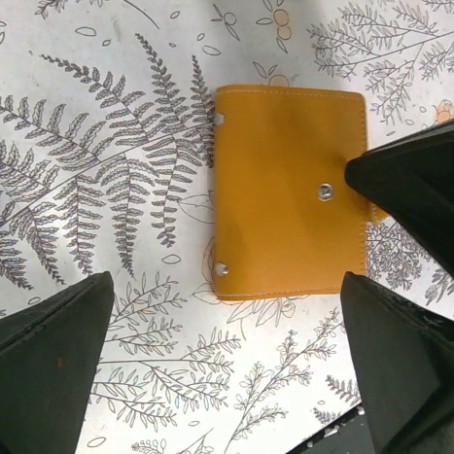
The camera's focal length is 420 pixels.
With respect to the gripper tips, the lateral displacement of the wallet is 0.03 meters right.
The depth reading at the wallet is 0.21 meters.
